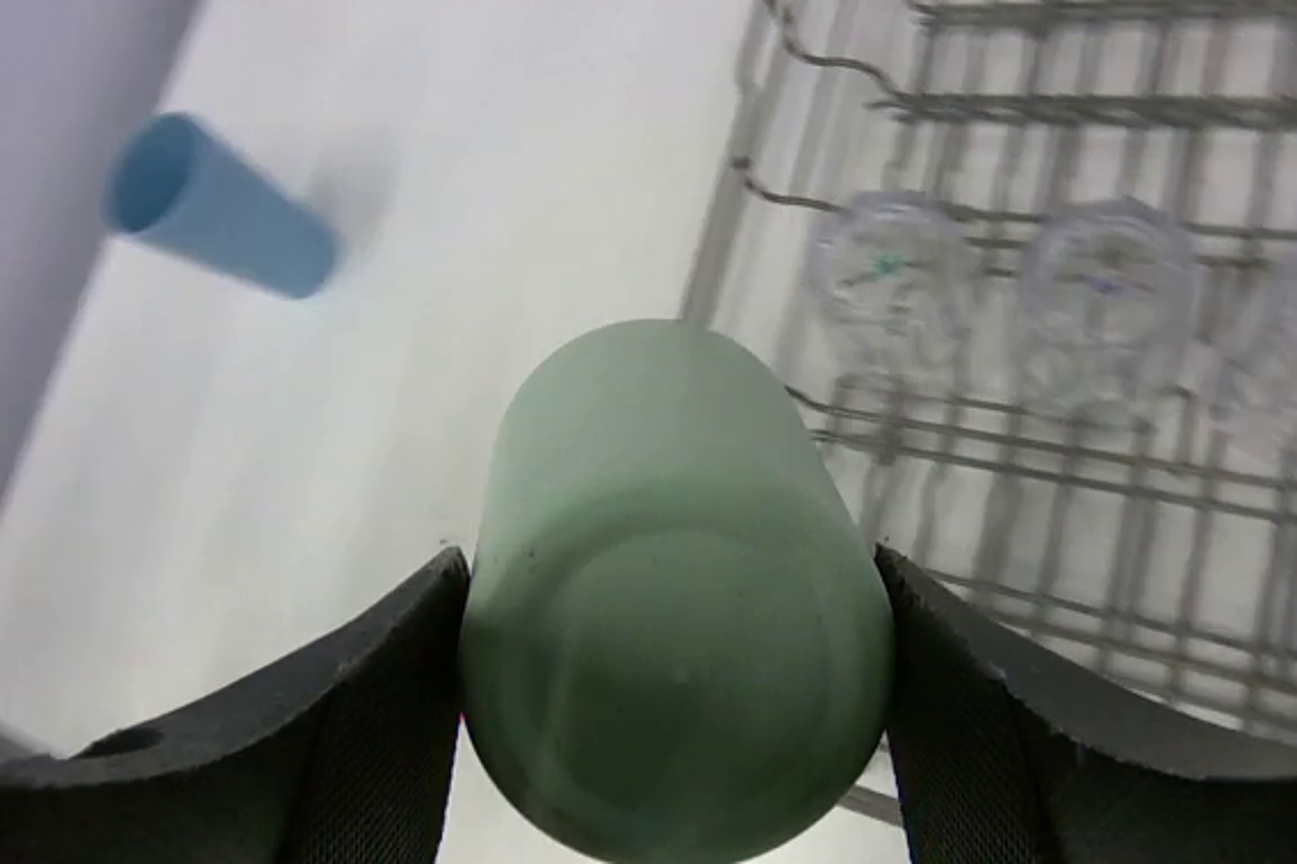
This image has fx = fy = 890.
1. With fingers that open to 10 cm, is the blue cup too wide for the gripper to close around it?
no
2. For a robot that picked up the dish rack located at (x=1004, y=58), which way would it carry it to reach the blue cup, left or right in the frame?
left
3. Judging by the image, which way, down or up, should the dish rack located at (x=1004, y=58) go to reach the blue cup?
down
